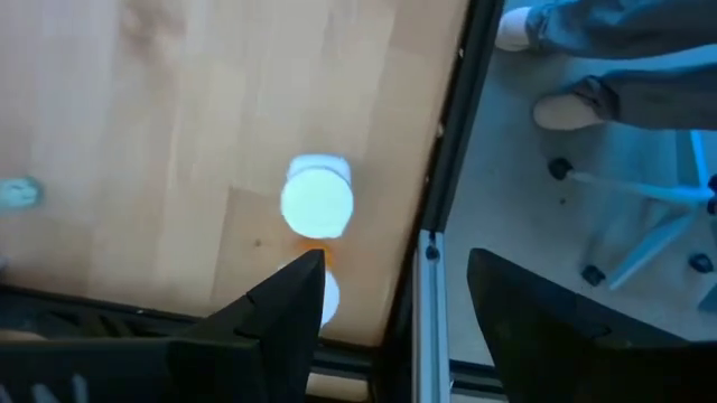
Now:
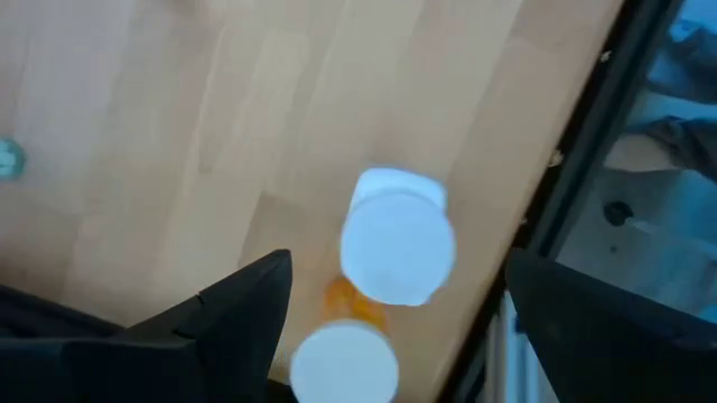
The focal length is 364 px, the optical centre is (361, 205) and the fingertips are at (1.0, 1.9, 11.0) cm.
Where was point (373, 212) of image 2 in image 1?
[298, 184]
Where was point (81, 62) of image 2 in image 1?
[74, 109]
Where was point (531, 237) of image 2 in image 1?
[431, 190]
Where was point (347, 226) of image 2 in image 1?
[284, 198]
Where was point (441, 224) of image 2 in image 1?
[342, 184]
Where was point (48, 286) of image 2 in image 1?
[75, 284]
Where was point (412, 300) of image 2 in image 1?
[333, 235]
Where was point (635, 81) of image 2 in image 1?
[481, 72]
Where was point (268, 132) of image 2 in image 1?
[225, 143]
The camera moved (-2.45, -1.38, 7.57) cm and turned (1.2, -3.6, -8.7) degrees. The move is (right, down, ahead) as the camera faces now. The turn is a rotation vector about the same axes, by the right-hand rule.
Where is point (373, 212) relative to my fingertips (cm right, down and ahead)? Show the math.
Match in image 1: (298, 184)
Lens distortion: small
Without the rotation = (298, 184) rotated by (-1.2, 3.6, 8.7) degrees = (325, 184)
Disparity in x = 325 - 373 = -48 px
Pixels from centre = 325 - 361 = -36 px
Depth = (focal length × move right - pixels from centre × move ahead) / disparity = (364 × (-2.45) - (-36) × 7.57) / (-48) = (-891.8 - (-272.52)) / (-48) = -619.28 / (-48) = 12.9 cm
Right of the camera = (x - centre x) × depth / focal length = (373 - 361) × 12.9 / 364 = 0.4 cm
Down from the camera = (y - centre y) × depth / focal length = (212 - 205) × 12.9 / 364 = 0.2 cm
From the fingertips = (right, down, depth) - fingertips = (0.4, 0.2, 12.9) - (1.0, 1.9, 11.0) = (-0.6, -1.7, 1.9) cm
Between the fingers? no
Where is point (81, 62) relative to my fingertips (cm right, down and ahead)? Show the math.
Match in image 1: (74, 109)
Lens distortion: small
Without the rotation = (74, 109) rotated by (-1.2, 3.6, 8.7) degrees = (127, 83)
Disparity in x = 127 - 81 = 46 px
Pixels from centre = 127 - 361 = -234 px
Depth = (focal length × move right - pixels from centre × move ahead) / disparity = (364 × (-2.45) - (-234) × 7.57) / 46 = (-891.8 - (-1771.38)) / 46 = 879.58 / 46 = 19.1 cm
Right of the camera ≈ -14.9 cm
Down from the camera ≈ -7.6 cm
From the fingertips = (right, down, depth) - fingertips = (-14.9, -7.6, 19.1) - (1.0, 1.9, 11.0) = (-15.9, -9.5, 8.1) cm
Between the fingers? no
